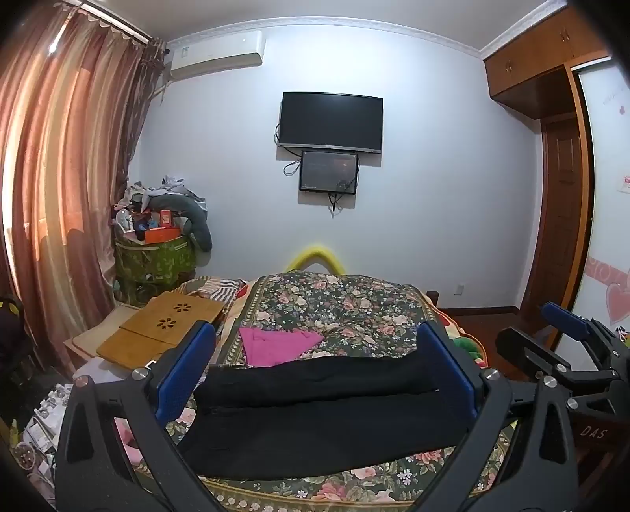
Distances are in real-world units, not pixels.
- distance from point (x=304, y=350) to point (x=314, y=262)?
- 44.5 inches
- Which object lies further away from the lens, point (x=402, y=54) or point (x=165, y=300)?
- point (x=402, y=54)
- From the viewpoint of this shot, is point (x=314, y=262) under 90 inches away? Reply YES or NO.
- YES
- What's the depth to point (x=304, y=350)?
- 27.8 inches
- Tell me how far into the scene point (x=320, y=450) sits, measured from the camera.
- 10.9 inches
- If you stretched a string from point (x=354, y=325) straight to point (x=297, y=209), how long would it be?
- 45.3 inches
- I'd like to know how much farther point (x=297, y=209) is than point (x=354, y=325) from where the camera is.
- 38.3 inches
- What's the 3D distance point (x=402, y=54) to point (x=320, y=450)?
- 90.4 inches
